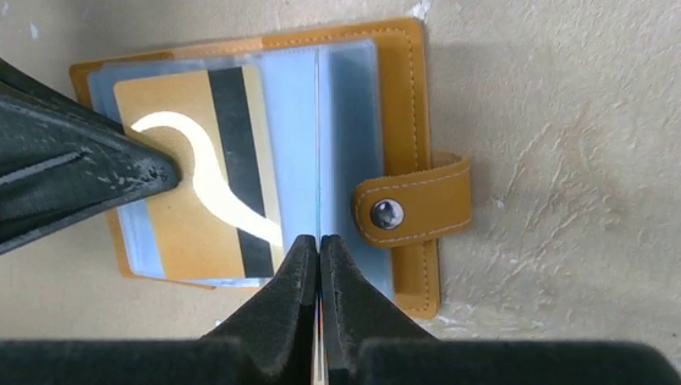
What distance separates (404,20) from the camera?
167 mm

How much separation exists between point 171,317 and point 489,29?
19.9 cm

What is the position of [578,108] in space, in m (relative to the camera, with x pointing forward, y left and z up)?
(0.153, -0.068, 0.024)

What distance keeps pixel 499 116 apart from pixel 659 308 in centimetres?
7.4

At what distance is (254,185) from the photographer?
19.4cm

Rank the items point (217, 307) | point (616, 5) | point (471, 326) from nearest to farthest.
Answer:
point (616, 5) → point (471, 326) → point (217, 307)

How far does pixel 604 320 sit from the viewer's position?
16.8cm

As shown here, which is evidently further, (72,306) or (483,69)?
(72,306)

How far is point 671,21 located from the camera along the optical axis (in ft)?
0.450

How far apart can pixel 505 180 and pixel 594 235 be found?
0.100 ft

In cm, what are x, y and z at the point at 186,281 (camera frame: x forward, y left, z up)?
(22.5, 6.6, -3.8)

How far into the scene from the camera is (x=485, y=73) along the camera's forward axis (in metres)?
0.161

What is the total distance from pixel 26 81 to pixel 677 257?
0.221 m

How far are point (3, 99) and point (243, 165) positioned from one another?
0.081 metres

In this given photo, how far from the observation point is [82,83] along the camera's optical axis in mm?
238

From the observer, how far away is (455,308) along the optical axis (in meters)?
0.190

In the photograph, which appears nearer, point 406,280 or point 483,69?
point 483,69

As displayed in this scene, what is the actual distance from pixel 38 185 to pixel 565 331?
18.8 cm

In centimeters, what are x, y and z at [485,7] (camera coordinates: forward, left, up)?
(15.6, -4.2, 5.4)

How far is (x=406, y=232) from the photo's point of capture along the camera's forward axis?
0.164m

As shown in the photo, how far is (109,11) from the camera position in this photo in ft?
0.723

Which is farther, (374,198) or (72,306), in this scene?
(72,306)

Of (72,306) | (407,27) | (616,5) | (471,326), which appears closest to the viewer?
(616,5)
